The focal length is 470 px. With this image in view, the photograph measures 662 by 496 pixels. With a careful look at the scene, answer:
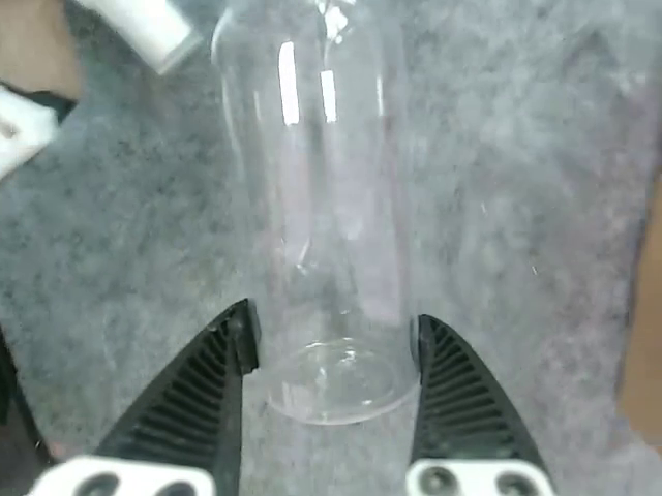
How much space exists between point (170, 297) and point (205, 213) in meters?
0.036

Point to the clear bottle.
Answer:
(309,186)

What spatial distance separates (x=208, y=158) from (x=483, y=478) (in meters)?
0.132

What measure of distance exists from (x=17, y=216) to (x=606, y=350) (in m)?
0.237

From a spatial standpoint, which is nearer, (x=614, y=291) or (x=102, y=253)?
(x=102, y=253)

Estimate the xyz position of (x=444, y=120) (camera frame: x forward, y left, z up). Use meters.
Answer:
(0.165, -0.037, 0.046)

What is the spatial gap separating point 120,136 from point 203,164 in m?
0.028

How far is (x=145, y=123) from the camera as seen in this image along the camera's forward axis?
15.9 cm

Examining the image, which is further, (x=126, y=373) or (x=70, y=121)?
(x=126, y=373)

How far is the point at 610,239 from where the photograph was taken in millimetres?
185

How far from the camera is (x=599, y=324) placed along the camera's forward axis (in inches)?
7.71

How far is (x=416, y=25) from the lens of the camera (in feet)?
0.509

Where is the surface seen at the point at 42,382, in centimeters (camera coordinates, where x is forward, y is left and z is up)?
(18.5, 11.8, -5.3)

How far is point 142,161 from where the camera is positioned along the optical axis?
163 mm

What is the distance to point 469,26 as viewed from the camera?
15.6 cm

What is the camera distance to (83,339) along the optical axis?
180 millimetres

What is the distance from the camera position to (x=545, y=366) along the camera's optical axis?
0.655ft

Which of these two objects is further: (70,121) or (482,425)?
(70,121)
